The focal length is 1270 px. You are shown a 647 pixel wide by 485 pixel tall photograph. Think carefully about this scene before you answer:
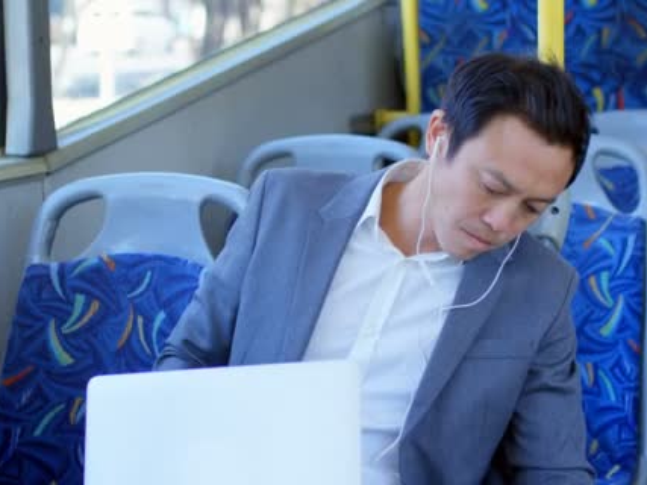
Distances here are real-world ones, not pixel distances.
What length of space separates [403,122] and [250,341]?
1923 millimetres

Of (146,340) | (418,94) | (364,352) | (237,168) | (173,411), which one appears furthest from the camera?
(418,94)

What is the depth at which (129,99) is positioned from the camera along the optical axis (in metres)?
2.79

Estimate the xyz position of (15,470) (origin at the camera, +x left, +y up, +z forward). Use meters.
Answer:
(0.51, -0.38, 2.10)

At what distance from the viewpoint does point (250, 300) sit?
5.29ft

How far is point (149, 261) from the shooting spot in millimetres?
2094

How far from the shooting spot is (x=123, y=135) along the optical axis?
2615mm

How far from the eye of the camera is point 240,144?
3.08 m

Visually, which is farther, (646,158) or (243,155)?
(243,155)

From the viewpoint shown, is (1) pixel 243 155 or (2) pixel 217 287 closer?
(2) pixel 217 287

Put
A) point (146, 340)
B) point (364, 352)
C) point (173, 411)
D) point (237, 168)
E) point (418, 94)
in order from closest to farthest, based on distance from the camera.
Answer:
point (173, 411) → point (364, 352) → point (146, 340) → point (237, 168) → point (418, 94)

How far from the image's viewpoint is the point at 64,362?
2116 mm

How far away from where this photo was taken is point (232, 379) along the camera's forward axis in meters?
1.05

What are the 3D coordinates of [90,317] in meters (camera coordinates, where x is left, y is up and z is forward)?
(0.39, -0.12, 2.11)

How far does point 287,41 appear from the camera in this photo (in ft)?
11.0

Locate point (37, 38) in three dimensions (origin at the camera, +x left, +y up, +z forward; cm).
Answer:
(55, 39, 245)

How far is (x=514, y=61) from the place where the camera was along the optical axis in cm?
149

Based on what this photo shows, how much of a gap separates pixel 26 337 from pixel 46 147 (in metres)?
0.46

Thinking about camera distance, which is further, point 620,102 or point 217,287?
point 620,102

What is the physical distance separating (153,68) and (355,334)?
4.79 feet

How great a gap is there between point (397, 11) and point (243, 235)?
2.45 metres

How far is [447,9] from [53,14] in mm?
1492

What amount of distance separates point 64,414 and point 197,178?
1.48 feet
